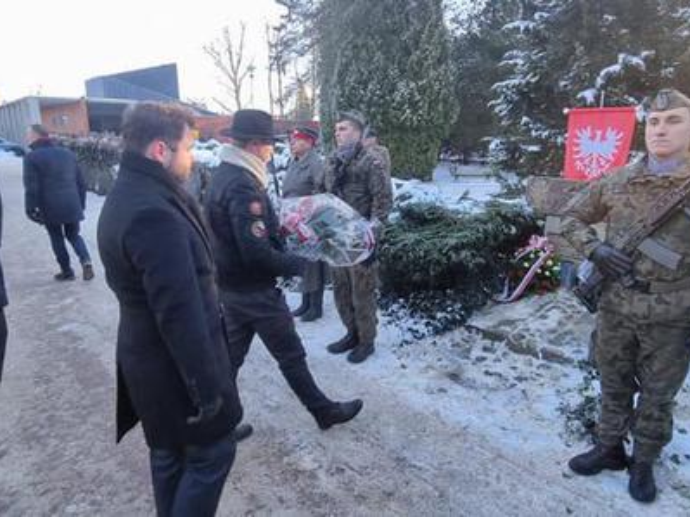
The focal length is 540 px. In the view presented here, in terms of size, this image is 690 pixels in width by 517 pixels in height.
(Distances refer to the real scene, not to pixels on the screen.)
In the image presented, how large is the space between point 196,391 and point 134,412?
1.70 feet

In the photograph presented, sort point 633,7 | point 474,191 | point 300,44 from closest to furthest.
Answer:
1. point 633,7
2. point 474,191
3. point 300,44

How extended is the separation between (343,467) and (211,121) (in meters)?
27.3

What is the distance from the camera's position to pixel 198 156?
466 inches

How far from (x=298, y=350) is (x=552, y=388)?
180cm

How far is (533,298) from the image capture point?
4921 mm

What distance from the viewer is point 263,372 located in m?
4.16

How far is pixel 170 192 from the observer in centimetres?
192

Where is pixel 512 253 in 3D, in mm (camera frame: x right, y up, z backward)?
(1704, 53, -5428)

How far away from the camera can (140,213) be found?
5.92 feet

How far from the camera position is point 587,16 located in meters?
5.00

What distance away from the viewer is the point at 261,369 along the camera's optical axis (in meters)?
4.22

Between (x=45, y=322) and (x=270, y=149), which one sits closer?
(x=270, y=149)

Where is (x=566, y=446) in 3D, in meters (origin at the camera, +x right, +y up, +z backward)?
(1.25, -1.07, -3.01)

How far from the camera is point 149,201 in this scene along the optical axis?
6.03 feet

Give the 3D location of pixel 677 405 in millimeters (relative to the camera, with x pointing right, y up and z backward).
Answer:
(2104, -931, -3339)

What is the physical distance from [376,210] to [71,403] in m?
2.57

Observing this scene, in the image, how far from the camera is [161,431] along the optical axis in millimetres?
1970

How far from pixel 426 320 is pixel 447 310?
214 mm

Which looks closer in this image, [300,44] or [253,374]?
[253,374]

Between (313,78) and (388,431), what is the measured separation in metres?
13.0

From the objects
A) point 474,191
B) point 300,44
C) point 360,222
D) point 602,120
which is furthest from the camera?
point 300,44

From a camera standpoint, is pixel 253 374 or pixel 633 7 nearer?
pixel 253 374
